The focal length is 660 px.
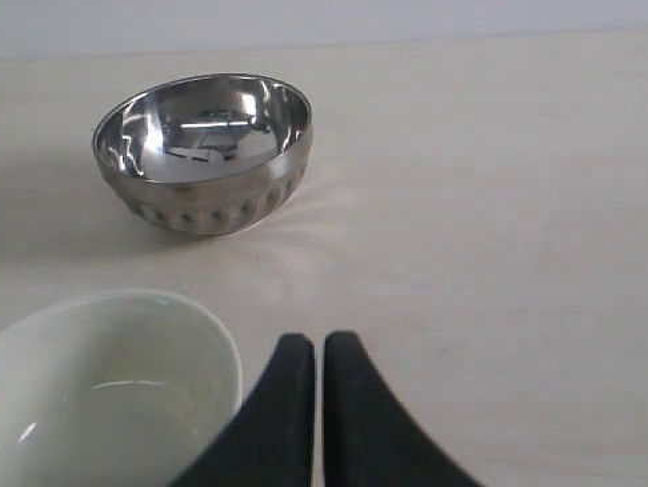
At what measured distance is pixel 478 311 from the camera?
364 mm

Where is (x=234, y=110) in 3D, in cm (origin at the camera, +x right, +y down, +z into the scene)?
(-6.2, -9.2, 44.9)

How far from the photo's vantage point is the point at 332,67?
2.052 feet

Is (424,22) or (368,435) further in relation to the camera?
(424,22)

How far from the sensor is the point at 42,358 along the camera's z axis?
0.306 metres

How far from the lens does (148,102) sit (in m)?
0.443

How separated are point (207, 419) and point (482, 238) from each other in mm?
203

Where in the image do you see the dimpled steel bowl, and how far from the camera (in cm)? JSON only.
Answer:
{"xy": [207, 151], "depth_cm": 43.8}

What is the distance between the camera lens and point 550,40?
643 millimetres

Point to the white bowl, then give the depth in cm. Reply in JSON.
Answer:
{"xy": [74, 423], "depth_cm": 31.4}

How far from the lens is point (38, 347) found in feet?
0.998

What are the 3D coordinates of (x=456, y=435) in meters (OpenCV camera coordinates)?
(0.060, 0.087, 0.305)

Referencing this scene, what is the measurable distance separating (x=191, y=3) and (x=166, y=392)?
45.0cm

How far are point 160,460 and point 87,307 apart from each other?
0.077 metres

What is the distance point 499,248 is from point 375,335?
0.340ft

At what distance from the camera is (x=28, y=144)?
54.1 cm

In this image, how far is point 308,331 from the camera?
1.176ft

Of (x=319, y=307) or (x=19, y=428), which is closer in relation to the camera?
(x=19, y=428)

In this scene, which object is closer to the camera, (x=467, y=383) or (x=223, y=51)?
(x=467, y=383)
